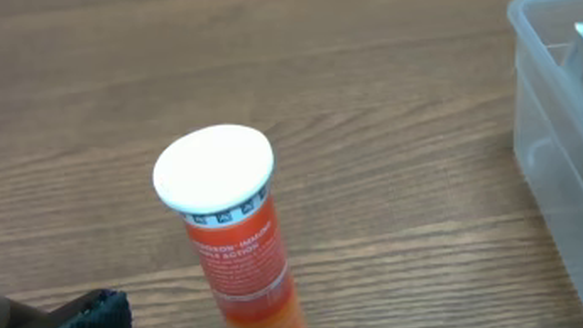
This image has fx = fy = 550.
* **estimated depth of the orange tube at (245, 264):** 17.5 cm
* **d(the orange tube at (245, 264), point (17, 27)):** 50.7 cm
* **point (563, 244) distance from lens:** 27.0 cm
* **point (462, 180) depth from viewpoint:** 32.7 cm
